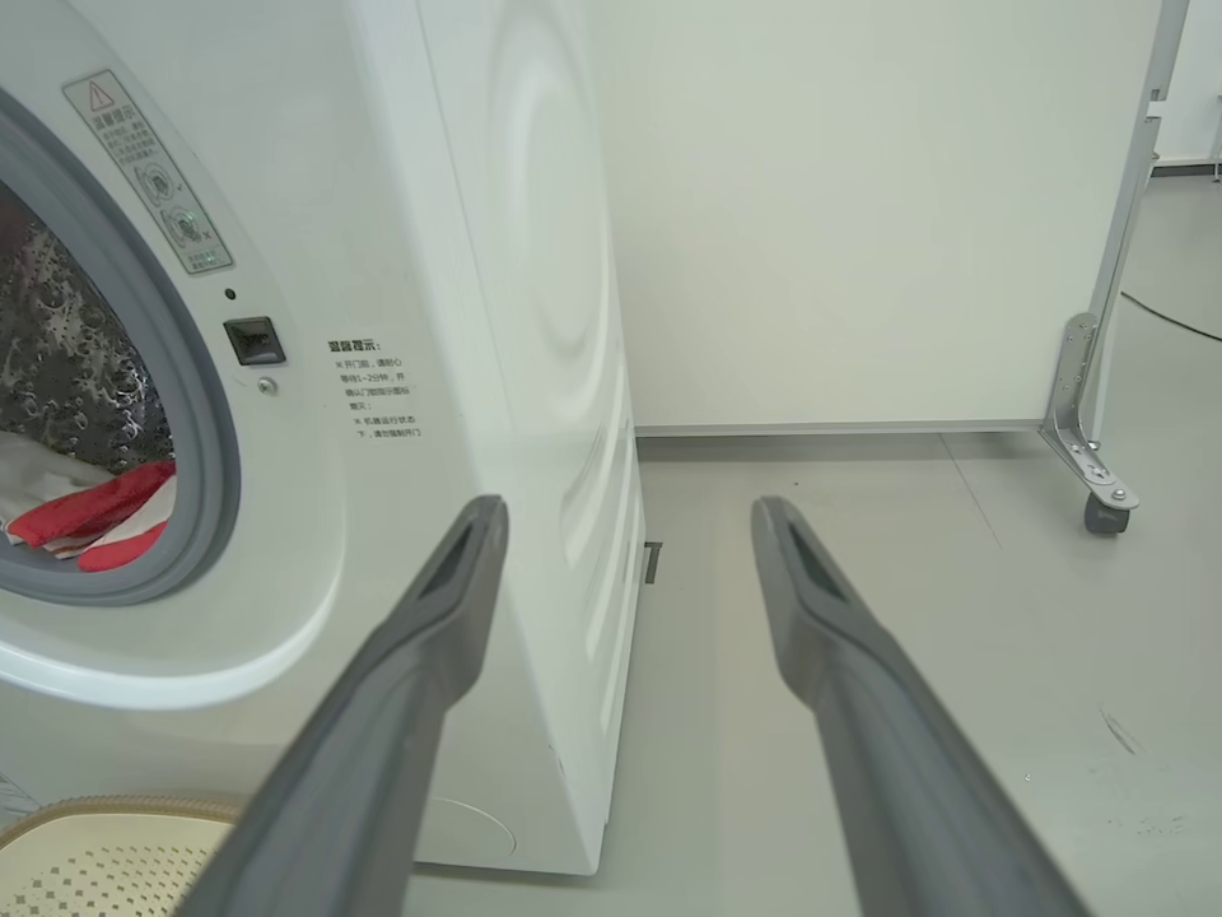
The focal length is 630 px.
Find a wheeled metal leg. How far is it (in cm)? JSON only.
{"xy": [1110, 504], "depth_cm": 74.4}
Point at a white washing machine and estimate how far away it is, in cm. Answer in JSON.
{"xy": [110, 180], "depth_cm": 24.9}
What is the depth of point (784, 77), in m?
0.697
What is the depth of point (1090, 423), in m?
0.884
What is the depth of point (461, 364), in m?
0.266
